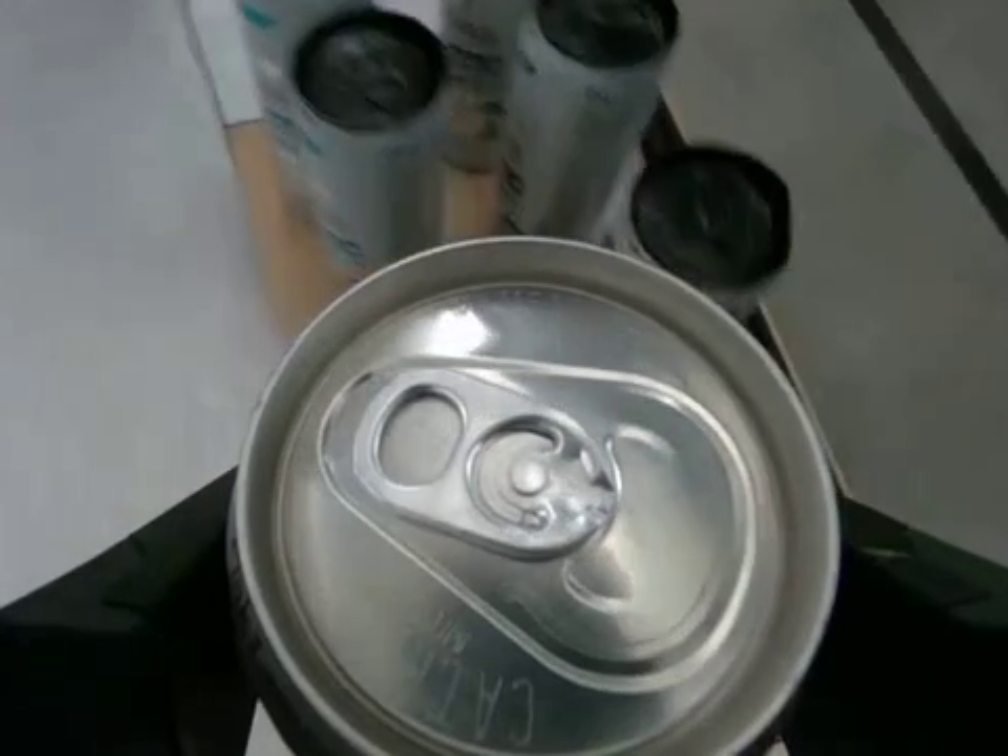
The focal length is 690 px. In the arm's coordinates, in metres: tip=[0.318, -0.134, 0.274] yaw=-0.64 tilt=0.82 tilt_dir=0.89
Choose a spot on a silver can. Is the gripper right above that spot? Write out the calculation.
Silver can: pixel (370, 66)
Where the gripper would land: (499, 495)
Gap right in the image ≈ -0.031 m
Gap up in the image ≈ 0.175 m
Image right, in the arm's axes = (cos(yaw), sin(yaw)) = (cos(-0.64), sin(-0.64)) = (0.802, -0.597)
Image up, in the arm's axes = (-sin(yaw), cos(yaw)) = (0.597, 0.802)
Move = gap right * image right + gap up * image up = -0.031 * (0.802, -0.597) + 0.175 * (0.597, 0.802) = (0.080, 0.159) m
New position = tip + move = (0.318, -0.134) + (0.080, 0.159) = (0.398, 0.025) m
Distance to move = sqrt(0.080^2 + 0.159^2) = 0.178 m
Lined up (within 0.02 m)? 0.178 >= 0.02, so no
